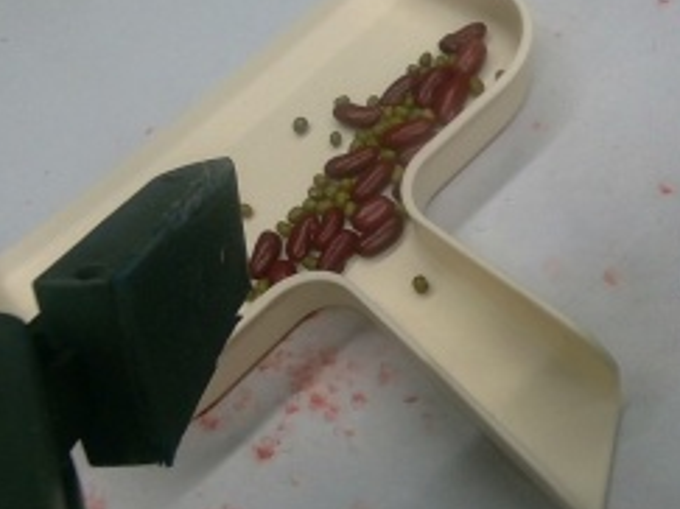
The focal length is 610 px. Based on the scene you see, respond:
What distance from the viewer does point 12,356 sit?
0.071 meters

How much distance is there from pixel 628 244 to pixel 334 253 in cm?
7.7

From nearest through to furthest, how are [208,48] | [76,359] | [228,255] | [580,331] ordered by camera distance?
[76,359] → [228,255] → [580,331] → [208,48]

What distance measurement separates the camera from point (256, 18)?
244 millimetres

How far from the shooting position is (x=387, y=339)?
15.4cm

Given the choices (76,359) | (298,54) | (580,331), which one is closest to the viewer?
(76,359)

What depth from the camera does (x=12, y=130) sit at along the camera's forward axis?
0.261 meters

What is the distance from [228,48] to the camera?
0.239 m

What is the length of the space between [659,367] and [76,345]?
0.112 m

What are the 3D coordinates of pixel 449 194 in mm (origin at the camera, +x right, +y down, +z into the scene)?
(31, -17, 168)

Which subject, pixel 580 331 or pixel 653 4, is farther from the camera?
pixel 653 4

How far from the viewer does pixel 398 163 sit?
176 millimetres

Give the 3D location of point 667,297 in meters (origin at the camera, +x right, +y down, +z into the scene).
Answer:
(0.076, 0.010, 0.131)

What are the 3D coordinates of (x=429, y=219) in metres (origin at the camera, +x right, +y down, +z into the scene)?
(0.025, -0.010, 0.166)

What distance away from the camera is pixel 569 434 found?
12.6 centimetres

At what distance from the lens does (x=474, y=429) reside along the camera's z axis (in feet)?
0.441

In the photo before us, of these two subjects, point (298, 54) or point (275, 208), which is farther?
point (298, 54)

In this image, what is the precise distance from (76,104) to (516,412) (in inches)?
8.24

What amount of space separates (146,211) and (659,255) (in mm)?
113

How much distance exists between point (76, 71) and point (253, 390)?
17.5cm

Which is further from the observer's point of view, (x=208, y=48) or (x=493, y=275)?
(x=208, y=48)

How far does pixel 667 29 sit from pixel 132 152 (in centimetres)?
18.3

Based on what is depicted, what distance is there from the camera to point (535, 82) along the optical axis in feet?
0.579
